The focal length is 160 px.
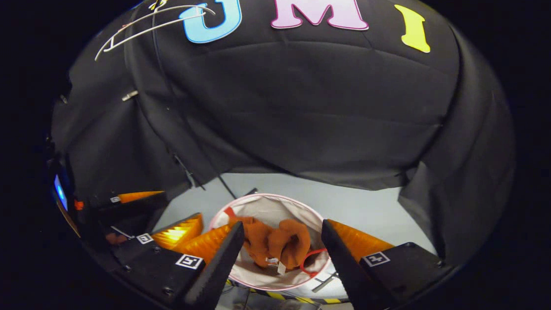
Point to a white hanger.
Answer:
(170, 22)

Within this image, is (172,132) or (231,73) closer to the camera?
(231,73)

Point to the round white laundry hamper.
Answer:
(266, 204)

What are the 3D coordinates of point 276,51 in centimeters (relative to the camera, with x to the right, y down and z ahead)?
(0.0, -42.5, 45.7)

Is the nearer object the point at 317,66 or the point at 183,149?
the point at 317,66

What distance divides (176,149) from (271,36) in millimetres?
923

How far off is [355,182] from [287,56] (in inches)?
36.69

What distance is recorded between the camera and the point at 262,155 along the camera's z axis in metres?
0.914

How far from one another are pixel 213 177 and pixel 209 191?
5.09 inches

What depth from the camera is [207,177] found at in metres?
1.076

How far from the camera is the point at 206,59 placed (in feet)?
1.662

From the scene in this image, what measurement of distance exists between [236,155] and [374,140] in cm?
81.7

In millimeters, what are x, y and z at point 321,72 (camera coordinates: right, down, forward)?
(165, -345, 491)

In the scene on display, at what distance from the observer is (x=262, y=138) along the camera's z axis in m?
0.807

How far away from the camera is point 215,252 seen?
9.0cm

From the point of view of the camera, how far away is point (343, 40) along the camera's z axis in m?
0.368

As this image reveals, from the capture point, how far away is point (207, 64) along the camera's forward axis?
52.8 cm

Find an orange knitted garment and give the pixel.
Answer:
(276, 243)

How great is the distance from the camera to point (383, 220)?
787 millimetres
